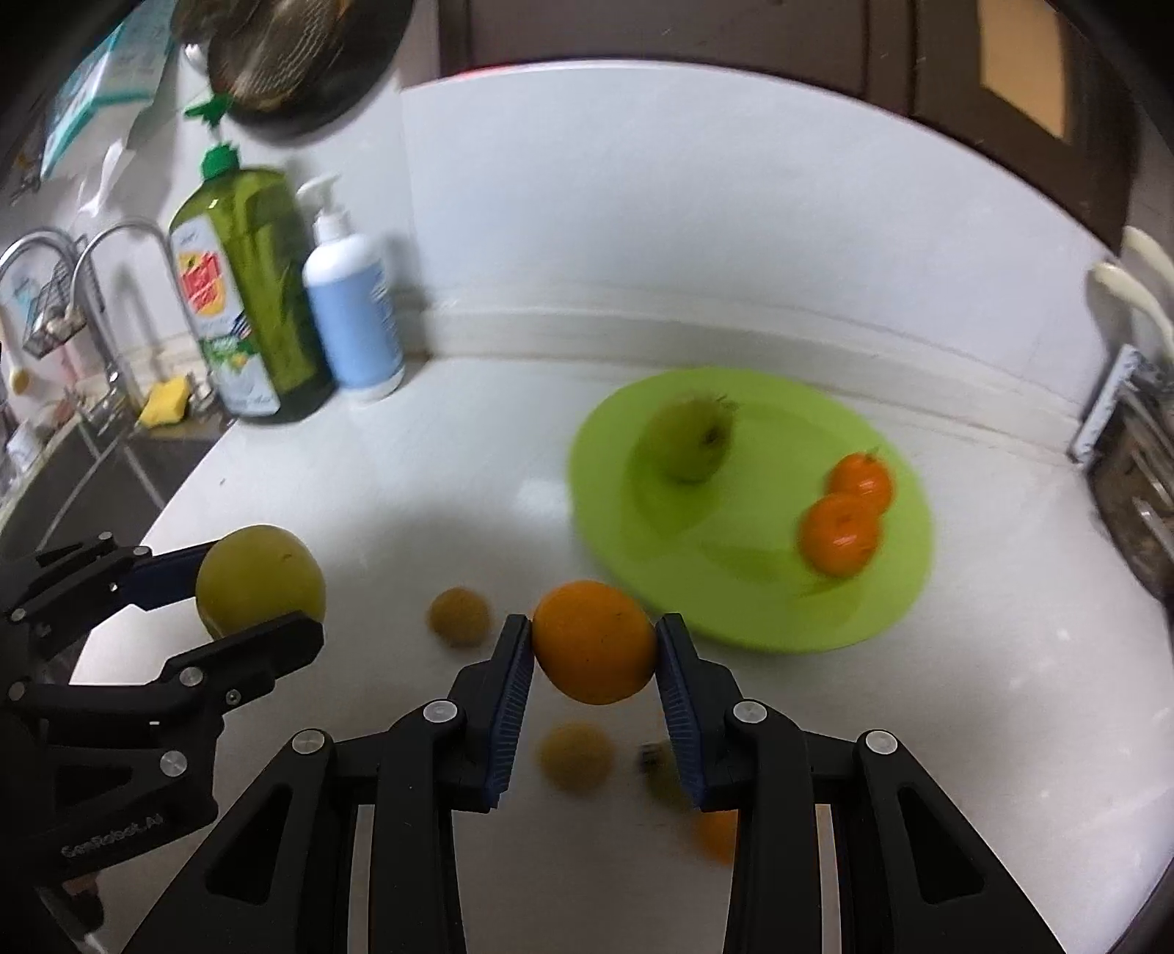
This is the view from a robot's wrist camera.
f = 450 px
Which direction, right or left, would a robot push the dull yellow fruit at pixel x=577, y=756 to get it to the green bottle?
a. left
b. right
a
The green bottle: which way does the green plate at pixel x=711, y=555 have to move to get there, right or left?
a. right
b. left
b
Would a finger opening of 40 mm be too small for the brown speckled fruit at pixel x=458, y=614?
a. No
b. Yes
a
Toward which side of the frame must the brown speckled fruit at pixel x=458, y=614 be moved to get to the green plate at pixel x=711, y=555? Pick left or right.
a. right
b. left
a
